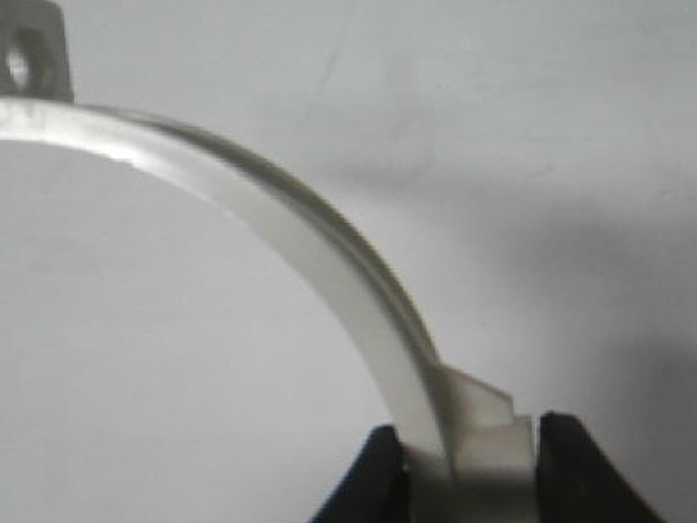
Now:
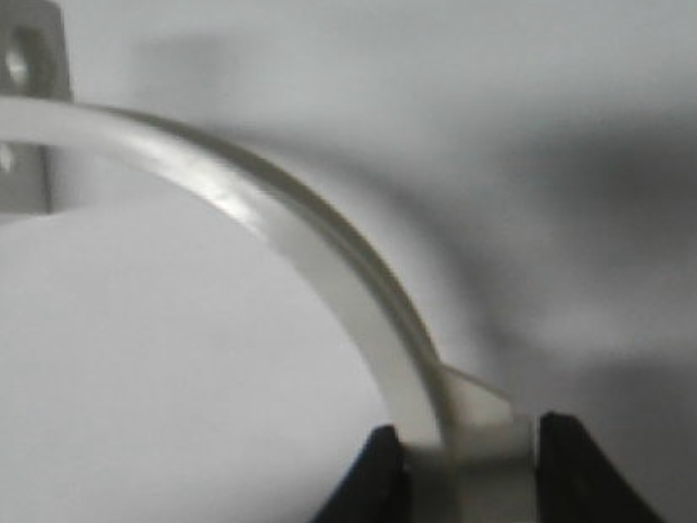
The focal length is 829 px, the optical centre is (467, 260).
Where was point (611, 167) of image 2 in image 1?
hidden
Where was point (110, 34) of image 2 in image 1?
out of view
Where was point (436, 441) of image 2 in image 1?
moved
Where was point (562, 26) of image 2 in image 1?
[193, 58]
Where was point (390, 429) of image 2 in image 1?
on the gripper
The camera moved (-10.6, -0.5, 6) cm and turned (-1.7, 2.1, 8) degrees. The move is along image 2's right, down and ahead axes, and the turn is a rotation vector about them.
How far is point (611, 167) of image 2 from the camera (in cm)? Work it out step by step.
Match in image 1: hidden, so can't triangulate
Estimated depth ≈ 15.8 cm
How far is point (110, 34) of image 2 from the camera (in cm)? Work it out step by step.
Match in image 1: out of view, so can't triangulate
Estimated depth ≈ 16.2 cm
